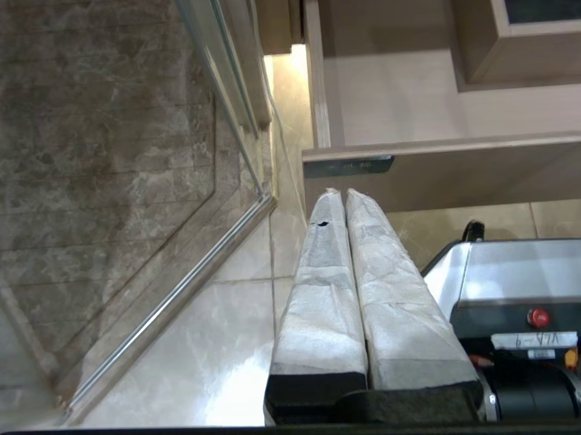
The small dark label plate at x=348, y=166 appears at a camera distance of 39.5 centimeters.
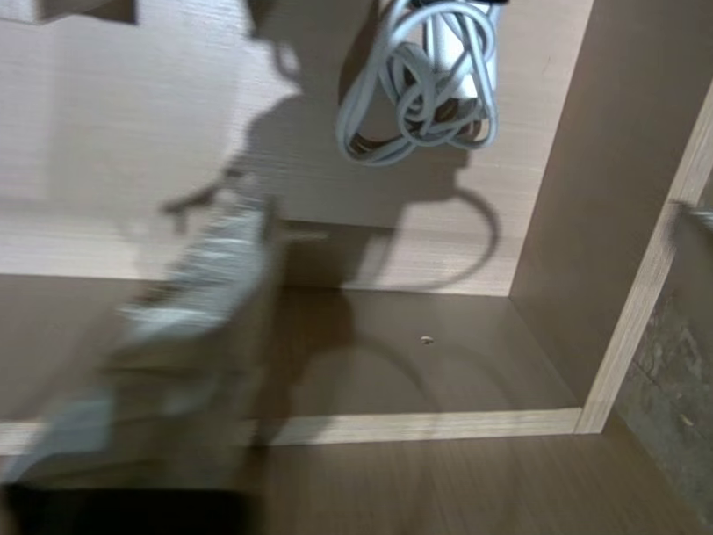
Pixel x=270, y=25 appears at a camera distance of 30.7 centimeters.
